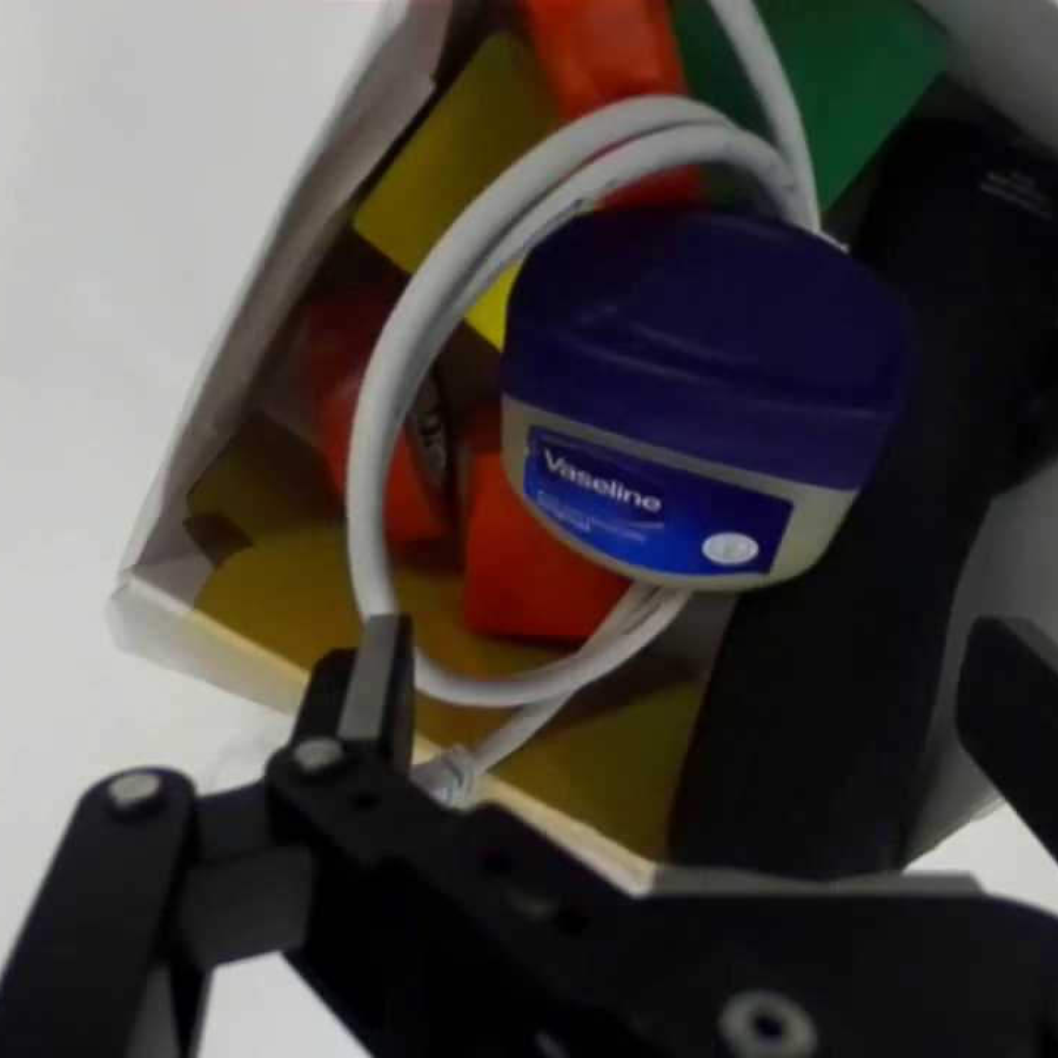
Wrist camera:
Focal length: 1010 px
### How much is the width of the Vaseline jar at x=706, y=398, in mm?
67 mm

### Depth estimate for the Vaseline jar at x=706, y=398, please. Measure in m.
0.166 m

